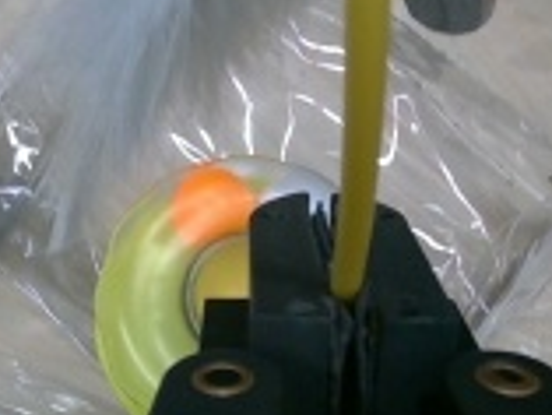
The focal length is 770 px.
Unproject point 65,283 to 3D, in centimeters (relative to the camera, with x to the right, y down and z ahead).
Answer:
(-9.4, 3.4, 33.5)

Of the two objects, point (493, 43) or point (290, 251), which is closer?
point (290, 251)

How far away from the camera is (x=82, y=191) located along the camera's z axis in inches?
13.37

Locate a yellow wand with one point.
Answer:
(363,15)

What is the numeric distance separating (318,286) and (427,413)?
1.9cm

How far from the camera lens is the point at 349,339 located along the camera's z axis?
89 millimetres

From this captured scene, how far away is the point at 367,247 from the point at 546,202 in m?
0.31

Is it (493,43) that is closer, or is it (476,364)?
(476,364)

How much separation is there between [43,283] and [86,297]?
20 millimetres

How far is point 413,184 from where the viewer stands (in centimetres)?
36.6

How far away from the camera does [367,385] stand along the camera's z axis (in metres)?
0.08

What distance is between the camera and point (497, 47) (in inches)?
15.11

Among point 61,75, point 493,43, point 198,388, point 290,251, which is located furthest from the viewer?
point 493,43

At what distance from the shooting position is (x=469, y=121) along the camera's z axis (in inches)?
14.76

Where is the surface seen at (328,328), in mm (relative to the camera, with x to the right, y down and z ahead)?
(6, 13, 84)

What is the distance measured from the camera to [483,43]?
38.3 centimetres

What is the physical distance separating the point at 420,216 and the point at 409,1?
10.7 centimetres

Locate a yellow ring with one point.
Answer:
(156, 293)

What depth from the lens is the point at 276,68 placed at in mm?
364
